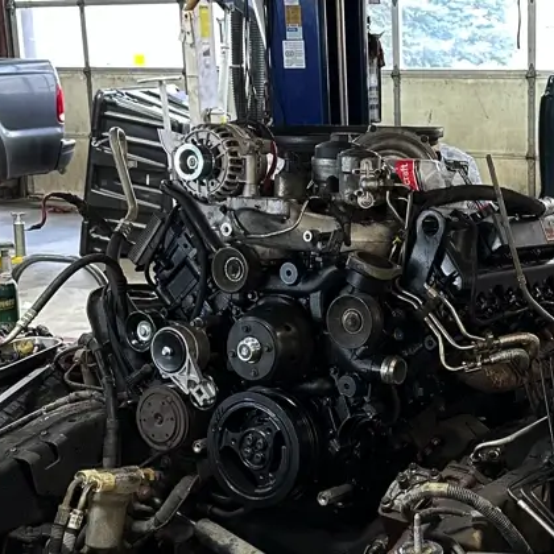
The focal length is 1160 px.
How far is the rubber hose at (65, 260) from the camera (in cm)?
413.3
